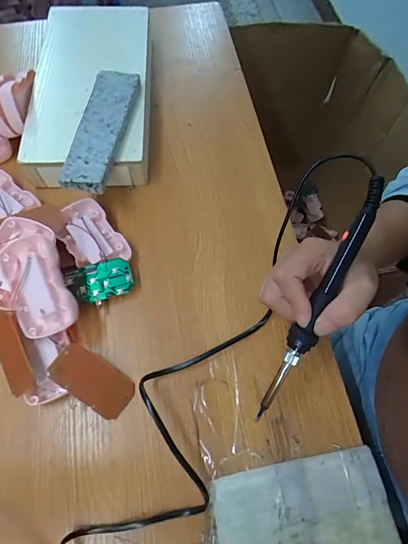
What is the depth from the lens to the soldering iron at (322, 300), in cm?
26.9
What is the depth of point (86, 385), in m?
0.309
